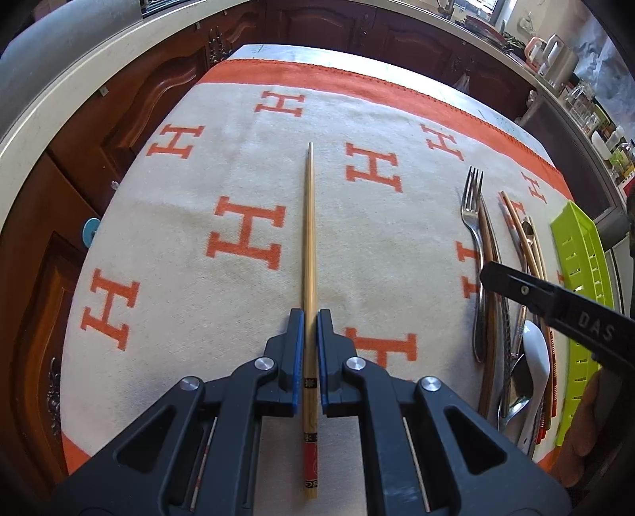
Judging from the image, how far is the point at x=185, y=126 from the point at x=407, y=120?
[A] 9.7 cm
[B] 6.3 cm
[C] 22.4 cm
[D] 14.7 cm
[C] 22.4 cm
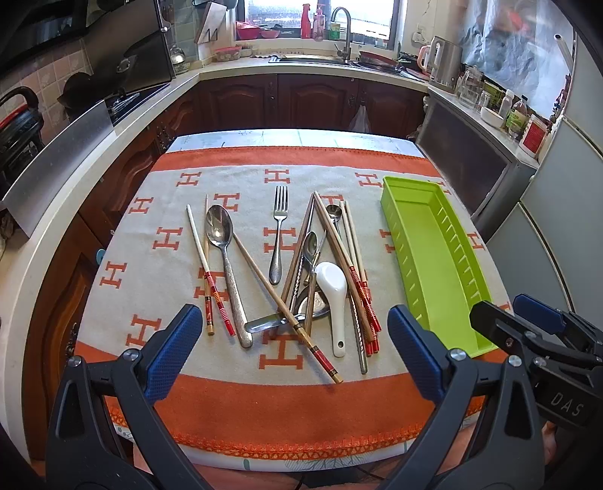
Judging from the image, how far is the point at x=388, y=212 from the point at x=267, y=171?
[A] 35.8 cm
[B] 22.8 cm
[B] 22.8 cm
